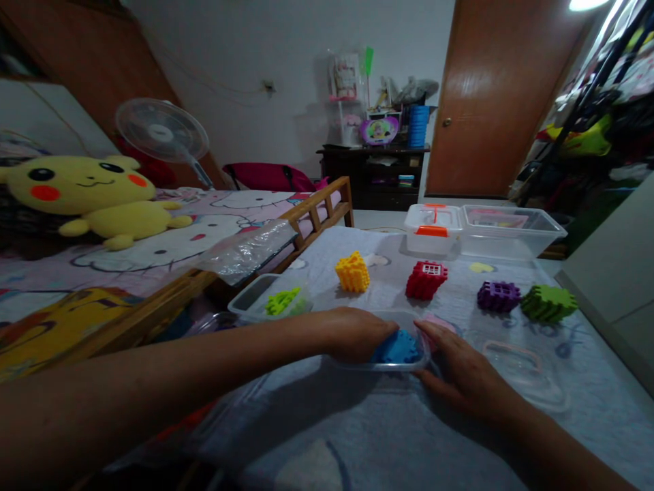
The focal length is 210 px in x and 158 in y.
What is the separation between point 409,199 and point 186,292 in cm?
181.0

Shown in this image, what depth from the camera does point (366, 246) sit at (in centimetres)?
59.7

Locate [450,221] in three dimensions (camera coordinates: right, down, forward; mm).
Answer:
(315, -84, 495)

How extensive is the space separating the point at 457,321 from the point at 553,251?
153.4 cm

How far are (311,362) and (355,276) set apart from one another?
0.189 m

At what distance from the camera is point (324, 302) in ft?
1.447

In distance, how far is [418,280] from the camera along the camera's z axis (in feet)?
1.171

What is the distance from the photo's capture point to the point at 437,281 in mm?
338

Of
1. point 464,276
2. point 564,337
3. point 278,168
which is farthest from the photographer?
point 278,168

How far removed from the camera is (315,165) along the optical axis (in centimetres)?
219.2

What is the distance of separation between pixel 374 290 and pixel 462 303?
0.178 m

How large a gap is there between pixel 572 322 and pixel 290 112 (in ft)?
8.307

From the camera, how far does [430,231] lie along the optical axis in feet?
1.504

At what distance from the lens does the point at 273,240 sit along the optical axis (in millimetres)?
597

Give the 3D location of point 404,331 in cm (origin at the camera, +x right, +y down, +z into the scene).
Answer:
(11.9, 17.5, 31.2)

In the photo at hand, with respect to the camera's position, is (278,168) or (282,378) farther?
(278,168)

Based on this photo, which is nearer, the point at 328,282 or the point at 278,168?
the point at 328,282

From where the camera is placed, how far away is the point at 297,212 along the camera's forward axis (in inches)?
28.42

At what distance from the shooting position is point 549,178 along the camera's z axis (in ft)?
5.096

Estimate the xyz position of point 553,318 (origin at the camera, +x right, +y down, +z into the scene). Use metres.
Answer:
(0.390, 0.171, 0.305)

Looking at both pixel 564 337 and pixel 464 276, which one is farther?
pixel 464 276

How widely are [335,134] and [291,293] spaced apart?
204.7 centimetres

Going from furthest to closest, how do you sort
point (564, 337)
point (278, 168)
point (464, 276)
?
point (278, 168)
point (464, 276)
point (564, 337)
